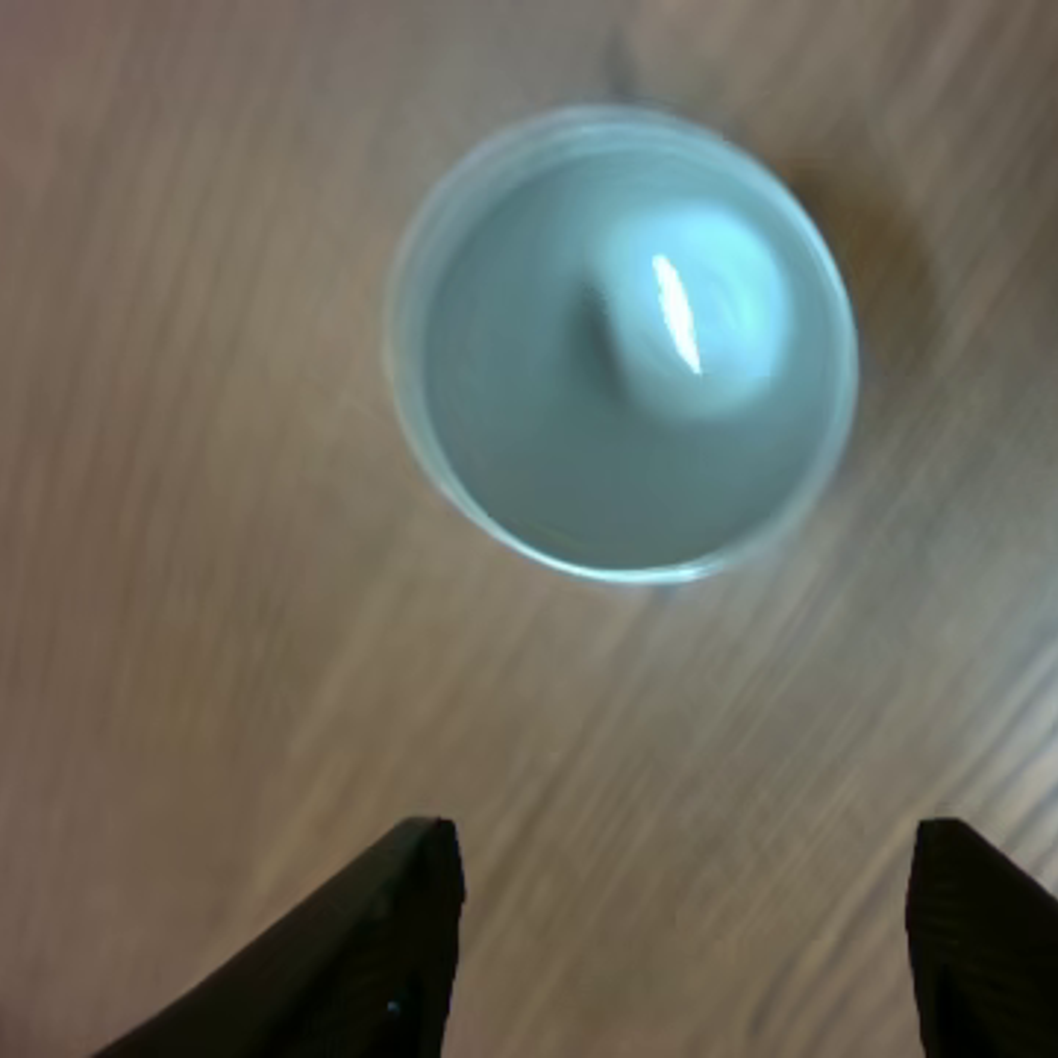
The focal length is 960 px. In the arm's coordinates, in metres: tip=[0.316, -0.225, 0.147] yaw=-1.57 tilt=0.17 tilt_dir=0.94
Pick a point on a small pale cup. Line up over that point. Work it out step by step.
Small pale cup: pixel (624, 345)
Spot straight below the gripper: (757, 468)
Error right in the image ≈ -0.033 m
Error up in the image ≈ 0.031 m
Image right, in the arm's axes = (cos(yaw), sin(yaw)) = (cos(-1.57), sin(-1.57)) = (0.001, -1.000)
Image up, in the arm's axes = (-sin(yaw), cos(yaw)) = (1.000, 0.001)
Move = error right × image right + error up × image up = -0.033 × (0.001, -1.000) + 0.031 × (1.000, 0.001) = (0.031, 0.033) m
New position = tip + move = (0.316, -0.225) + (0.031, 0.033) = (0.347, -0.192) m
Length of the move = √(0.031² + 0.033²) = 0.045 m
Already lined up (within 0.02 m)? 0.045 ≥ 0.02, so no
